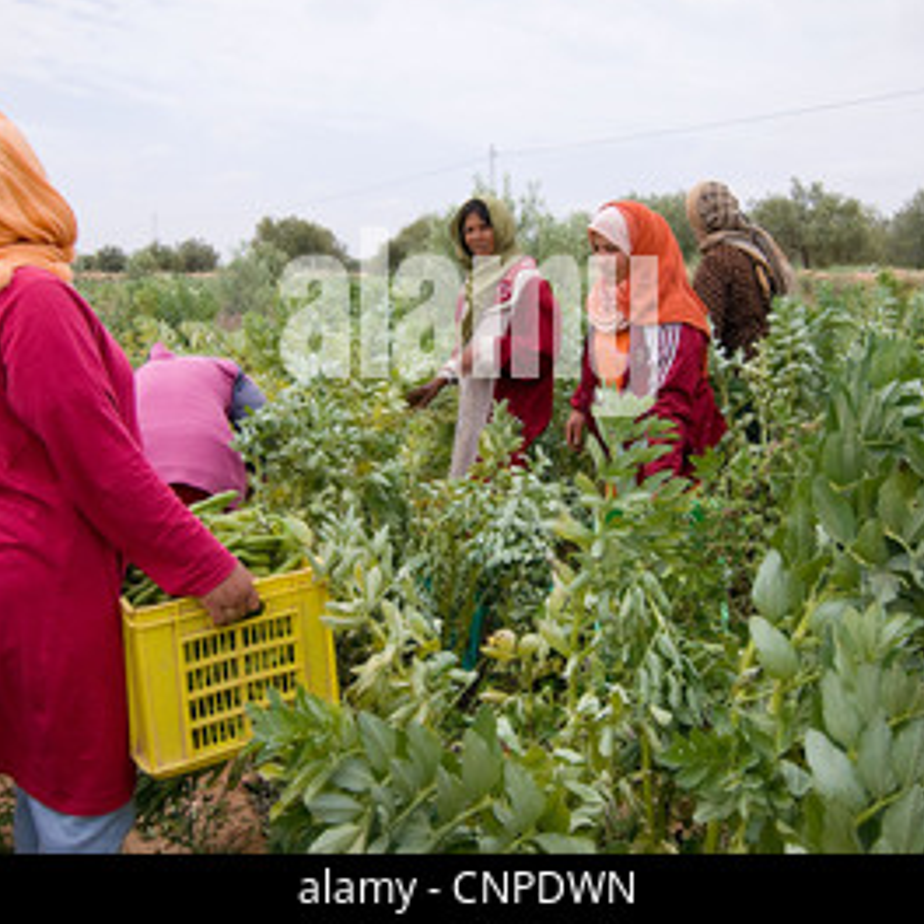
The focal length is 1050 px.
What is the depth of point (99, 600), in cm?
158.4
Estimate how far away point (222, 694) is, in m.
1.634
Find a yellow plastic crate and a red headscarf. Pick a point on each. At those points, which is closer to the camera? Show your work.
Yellow plastic crate: at (218, 670), depth ~ 162.9 cm
Red headscarf: at (642, 285), depth ~ 310.8 cm
Compare the depths: 162.9 < 310.8
Closer to the camera: yellow plastic crate
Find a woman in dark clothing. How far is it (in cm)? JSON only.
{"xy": [736, 267], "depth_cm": 342.6}
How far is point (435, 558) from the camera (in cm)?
210.2
